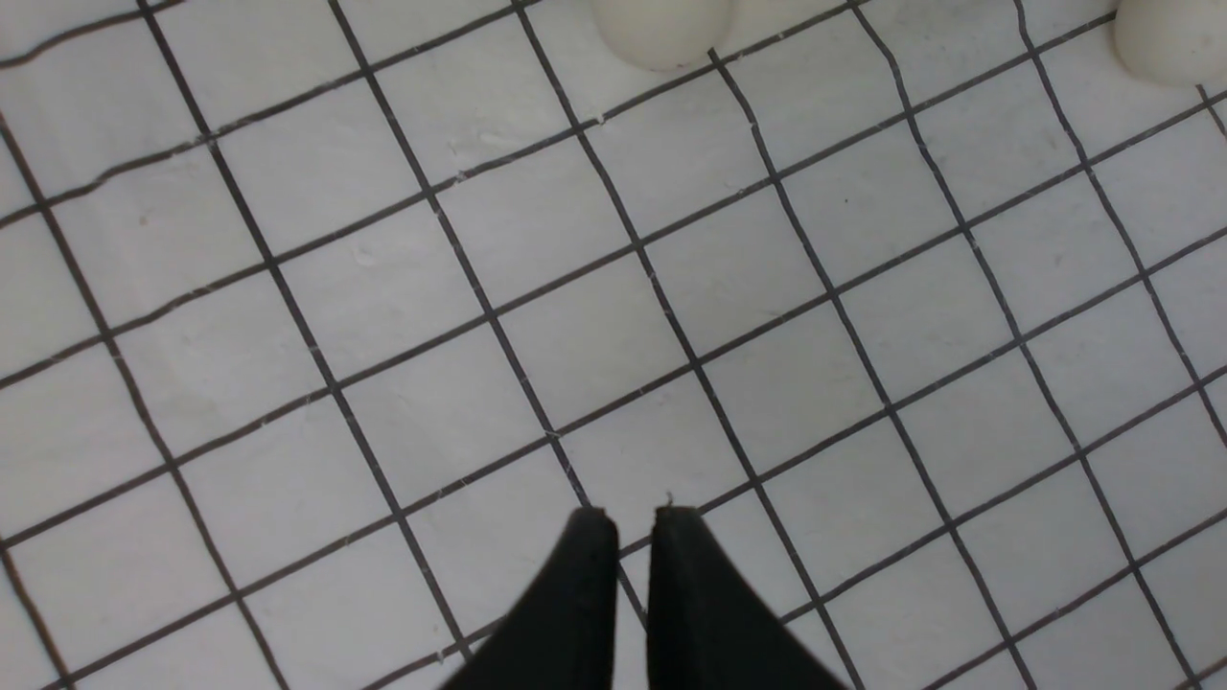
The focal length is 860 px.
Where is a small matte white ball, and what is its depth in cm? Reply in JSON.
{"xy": [658, 32], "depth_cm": 25.6}
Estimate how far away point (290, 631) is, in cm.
23.9
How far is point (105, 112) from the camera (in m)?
0.24
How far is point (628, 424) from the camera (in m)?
0.26
